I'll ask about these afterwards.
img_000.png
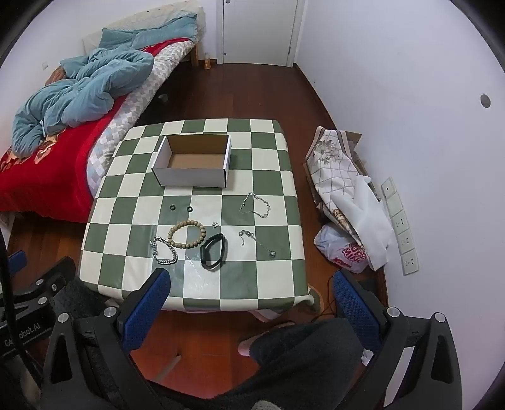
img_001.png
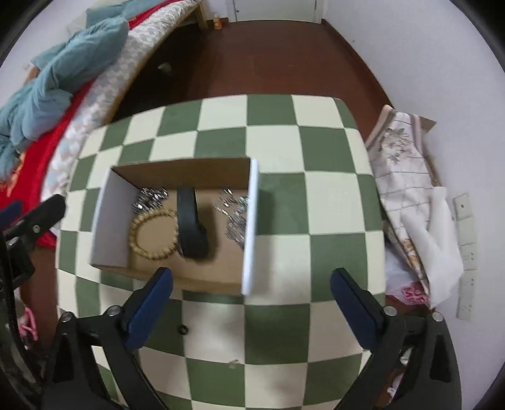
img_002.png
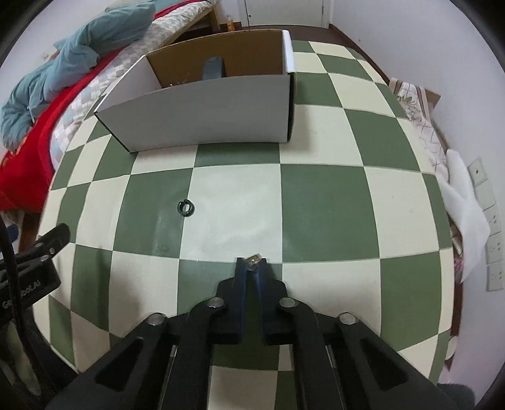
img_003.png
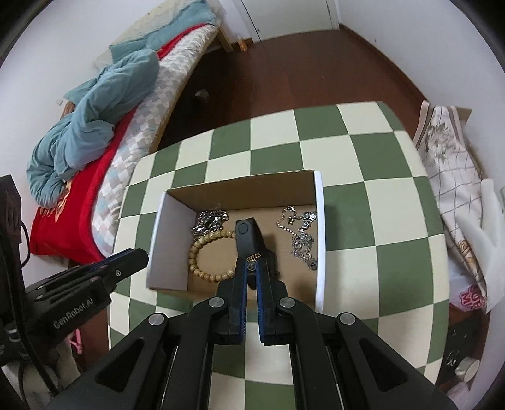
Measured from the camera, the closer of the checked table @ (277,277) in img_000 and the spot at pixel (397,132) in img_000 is the checked table @ (277,277) in img_000.
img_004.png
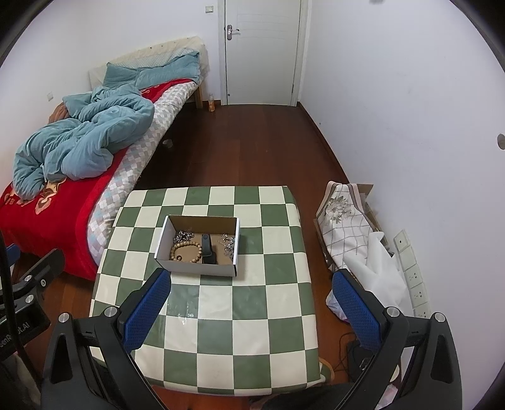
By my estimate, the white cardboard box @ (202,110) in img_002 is 133 millimetres from the camera.
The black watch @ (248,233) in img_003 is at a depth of 184 millimetres.
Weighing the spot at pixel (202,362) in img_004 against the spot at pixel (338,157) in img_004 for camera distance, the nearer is the spot at pixel (202,362) in img_004.
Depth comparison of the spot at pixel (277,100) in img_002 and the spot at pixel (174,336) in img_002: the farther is the spot at pixel (277,100) in img_002.
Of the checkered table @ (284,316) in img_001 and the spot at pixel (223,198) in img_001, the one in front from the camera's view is the checkered table @ (284,316) in img_001.
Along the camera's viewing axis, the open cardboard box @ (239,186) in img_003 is 202 millimetres out.
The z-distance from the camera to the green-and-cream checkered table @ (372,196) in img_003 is 202 millimetres.
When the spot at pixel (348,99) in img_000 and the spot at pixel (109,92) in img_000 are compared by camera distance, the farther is the spot at pixel (348,99) in img_000.
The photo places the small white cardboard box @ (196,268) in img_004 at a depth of 405 millimetres.
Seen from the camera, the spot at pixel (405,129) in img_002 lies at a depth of 161 millimetres.
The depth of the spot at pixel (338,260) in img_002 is 126 millimetres.
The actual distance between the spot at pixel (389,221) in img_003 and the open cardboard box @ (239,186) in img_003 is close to 178 millimetres.
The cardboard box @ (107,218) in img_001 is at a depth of 188 millimetres.
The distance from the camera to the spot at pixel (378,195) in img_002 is 139 millimetres.
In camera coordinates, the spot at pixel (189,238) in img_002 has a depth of 143 millimetres.
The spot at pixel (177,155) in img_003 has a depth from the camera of 353 millimetres.
